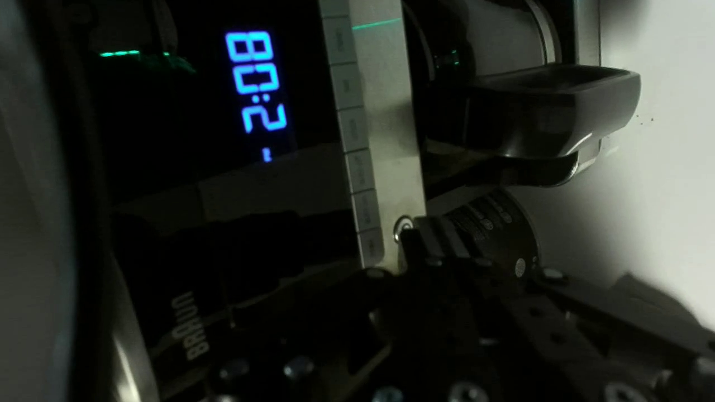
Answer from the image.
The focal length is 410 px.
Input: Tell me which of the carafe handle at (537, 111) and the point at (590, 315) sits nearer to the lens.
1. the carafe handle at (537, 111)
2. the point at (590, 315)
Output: 2
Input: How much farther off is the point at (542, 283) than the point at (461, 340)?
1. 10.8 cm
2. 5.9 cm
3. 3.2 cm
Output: 3
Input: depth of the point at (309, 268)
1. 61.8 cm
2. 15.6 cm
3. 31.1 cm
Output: 2
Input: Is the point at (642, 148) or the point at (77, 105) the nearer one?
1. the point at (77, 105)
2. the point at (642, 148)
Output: 1
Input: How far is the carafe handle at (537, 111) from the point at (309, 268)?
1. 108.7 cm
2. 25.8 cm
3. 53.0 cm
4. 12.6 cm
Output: 4
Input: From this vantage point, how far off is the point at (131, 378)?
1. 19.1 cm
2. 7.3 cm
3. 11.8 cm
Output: 3
